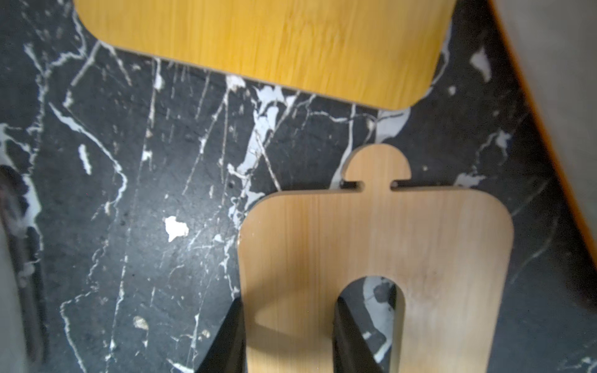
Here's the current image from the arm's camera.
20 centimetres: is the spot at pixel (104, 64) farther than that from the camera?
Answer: Nope
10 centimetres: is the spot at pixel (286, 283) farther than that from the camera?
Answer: Nope
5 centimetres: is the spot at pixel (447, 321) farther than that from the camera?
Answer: Yep
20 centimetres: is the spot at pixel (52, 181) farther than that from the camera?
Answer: Nope
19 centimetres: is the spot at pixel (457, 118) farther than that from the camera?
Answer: Nope
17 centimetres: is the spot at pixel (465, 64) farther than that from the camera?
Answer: Nope
